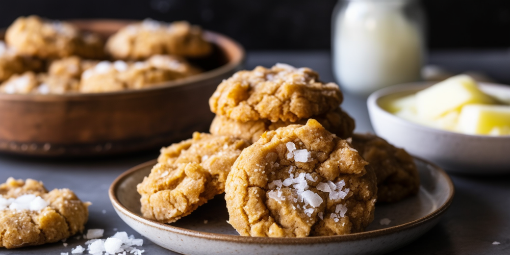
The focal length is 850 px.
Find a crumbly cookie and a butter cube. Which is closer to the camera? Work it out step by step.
Crumbly cookie: pixel (300, 185), depth ≈ 40.0 cm
Butter cube: pixel (450, 97), depth ≈ 54.7 cm
Comparison: 40.0 < 54.7
Closer to the camera: crumbly cookie
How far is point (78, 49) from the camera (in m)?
0.68
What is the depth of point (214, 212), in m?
0.45
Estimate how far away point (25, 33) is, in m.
0.66
